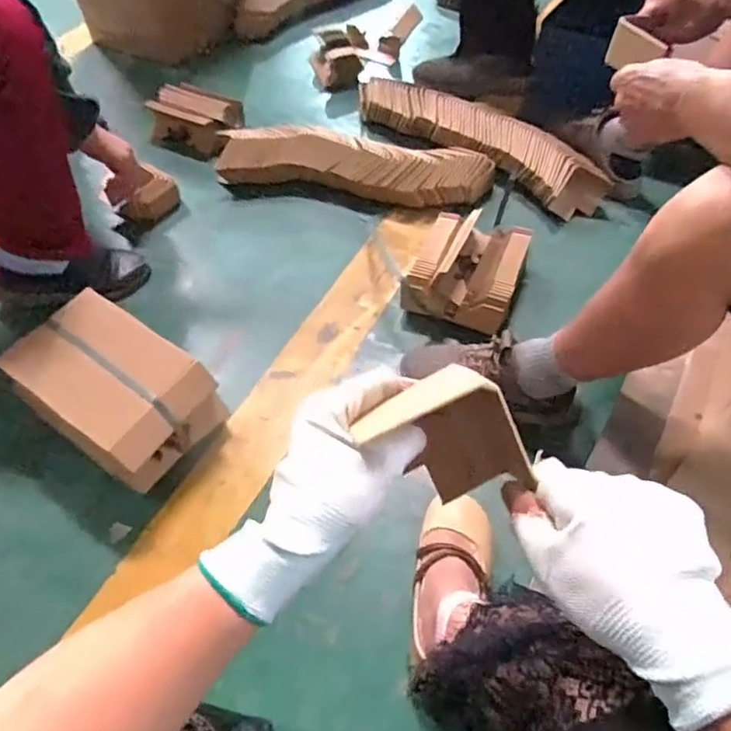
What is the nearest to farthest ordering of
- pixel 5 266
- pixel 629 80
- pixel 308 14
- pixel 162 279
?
pixel 629 80
pixel 5 266
pixel 162 279
pixel 308 14

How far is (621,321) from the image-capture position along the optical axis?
630 millimetres

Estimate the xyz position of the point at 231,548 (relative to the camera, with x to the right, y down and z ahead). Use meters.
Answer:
(-0.070, 0.096, 0.317)

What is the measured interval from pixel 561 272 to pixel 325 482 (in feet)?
3.284

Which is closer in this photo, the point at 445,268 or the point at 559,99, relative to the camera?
the point at 445,268

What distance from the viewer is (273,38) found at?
1.649 m

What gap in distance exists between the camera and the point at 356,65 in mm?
1458

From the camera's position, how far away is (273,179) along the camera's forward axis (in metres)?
1.201

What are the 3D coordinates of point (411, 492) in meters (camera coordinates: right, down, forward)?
(0.061, 0.169, 0.809)

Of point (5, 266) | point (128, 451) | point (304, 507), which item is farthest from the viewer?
point (5, 266)

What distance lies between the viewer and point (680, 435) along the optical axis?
0.731 metres

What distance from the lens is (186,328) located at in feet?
3.468

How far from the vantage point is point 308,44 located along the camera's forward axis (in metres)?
1.575

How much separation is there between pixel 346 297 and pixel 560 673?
771 millimetres

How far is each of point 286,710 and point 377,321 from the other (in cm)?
58.1

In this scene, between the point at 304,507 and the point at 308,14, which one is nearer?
the point at 304,507

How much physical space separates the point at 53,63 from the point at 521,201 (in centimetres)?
82.3

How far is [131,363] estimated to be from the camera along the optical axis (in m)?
0.798

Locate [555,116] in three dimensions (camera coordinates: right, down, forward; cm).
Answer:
(41.4, -54.4, 133.1)

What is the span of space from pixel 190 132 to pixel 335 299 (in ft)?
1.901

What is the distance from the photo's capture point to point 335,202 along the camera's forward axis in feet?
4.035

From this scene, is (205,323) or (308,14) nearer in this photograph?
(205,323)

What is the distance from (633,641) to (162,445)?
2.146 ft
